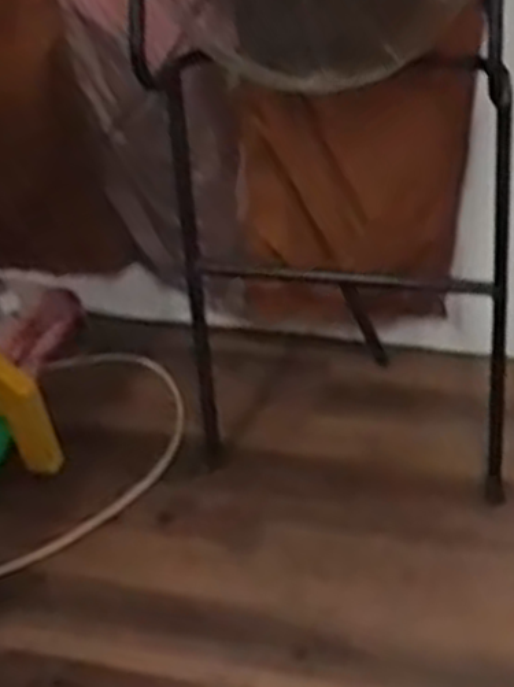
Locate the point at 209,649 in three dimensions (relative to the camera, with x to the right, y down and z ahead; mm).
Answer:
(-73, 490, 1819)

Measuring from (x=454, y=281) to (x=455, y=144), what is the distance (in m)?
0.23

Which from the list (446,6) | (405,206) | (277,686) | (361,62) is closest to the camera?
(446,6)

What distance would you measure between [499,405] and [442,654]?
52.5 cm

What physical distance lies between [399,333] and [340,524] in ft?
1.58

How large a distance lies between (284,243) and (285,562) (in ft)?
1.94

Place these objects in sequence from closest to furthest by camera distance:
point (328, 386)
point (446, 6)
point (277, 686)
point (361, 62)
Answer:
point (446, 6) < point (361, 62) < point (277, 686) < point (328, 386)

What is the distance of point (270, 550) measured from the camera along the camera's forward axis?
1947mm

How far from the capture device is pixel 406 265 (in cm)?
197.4

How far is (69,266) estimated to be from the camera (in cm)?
238.6

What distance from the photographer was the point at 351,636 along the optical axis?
1.82 metres

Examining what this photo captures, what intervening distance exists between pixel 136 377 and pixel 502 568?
838 millimetres

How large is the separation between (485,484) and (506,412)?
163mm

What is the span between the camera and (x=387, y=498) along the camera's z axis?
2.04m

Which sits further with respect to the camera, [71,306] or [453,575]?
[71,306]

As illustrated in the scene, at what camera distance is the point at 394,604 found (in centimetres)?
186.3

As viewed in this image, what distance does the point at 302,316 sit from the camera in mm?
2237

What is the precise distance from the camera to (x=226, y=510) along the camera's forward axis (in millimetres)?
2020

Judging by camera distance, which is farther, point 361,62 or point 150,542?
point 150,542

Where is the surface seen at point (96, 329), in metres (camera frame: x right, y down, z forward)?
(-0.334, -0.031, 2.388)

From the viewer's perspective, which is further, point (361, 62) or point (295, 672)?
point (295, 672)

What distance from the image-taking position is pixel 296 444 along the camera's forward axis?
2131 millimetres

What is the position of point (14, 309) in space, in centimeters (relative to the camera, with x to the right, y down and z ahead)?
(-49.2, -7.3, 233.4)
